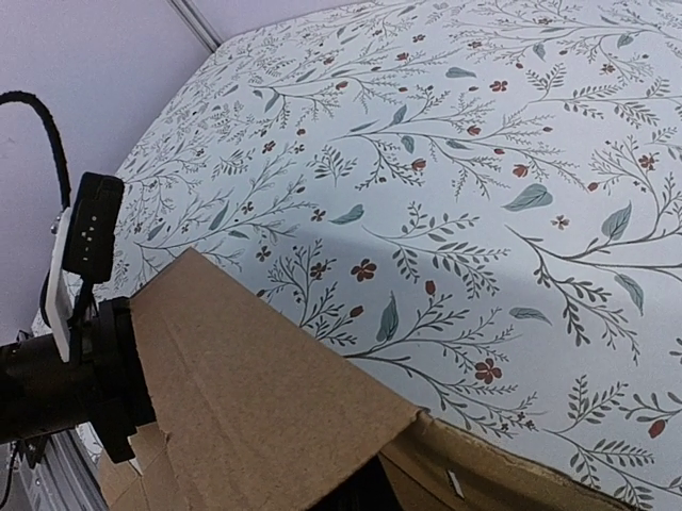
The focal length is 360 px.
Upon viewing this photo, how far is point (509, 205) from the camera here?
21.9cm

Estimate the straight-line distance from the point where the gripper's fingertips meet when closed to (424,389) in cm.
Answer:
10.7

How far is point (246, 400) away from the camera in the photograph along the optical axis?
9.0cm

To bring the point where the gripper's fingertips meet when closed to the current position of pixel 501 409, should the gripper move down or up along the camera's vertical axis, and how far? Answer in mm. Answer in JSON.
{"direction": "down", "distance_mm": 29}

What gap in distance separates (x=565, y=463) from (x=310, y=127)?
0.35 meters

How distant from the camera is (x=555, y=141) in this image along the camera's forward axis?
0.738 feet

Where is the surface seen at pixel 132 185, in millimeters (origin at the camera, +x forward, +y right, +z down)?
(495, -326, -105)

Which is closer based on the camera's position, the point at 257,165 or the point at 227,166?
the point at 257,165

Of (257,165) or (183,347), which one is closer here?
(183,347)

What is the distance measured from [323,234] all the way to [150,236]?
24.3 centimetres

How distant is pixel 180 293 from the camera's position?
0.16 metres

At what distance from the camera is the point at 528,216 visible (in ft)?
0.69

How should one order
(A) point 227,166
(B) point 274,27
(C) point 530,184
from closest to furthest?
(C) point 530,184, (A) point 227,166, (B) point 274,27

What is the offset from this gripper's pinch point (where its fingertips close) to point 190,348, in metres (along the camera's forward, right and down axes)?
(0.025, -0.055, -0.019)

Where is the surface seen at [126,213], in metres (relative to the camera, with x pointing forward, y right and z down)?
(0.460, -0.312, -0.057)

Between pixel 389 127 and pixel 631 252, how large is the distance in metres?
0.22

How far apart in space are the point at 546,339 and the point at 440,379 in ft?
0.20

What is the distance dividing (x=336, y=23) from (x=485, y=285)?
1.520 feet

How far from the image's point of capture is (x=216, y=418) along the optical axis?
0.286 feet

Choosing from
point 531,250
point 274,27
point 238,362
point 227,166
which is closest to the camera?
point 238,362

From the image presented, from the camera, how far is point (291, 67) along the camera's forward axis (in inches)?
17.71

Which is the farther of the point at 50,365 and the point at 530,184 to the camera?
the point at 530,184

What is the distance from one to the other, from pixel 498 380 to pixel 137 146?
0.67 meters

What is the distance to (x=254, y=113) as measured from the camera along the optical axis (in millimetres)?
425

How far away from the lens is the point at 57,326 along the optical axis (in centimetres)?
13.8

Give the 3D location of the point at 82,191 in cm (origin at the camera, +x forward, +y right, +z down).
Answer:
(14.5, -12.7, -3.0)

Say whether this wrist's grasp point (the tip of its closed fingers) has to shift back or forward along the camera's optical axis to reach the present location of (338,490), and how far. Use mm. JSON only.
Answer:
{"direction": "back", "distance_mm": 30}
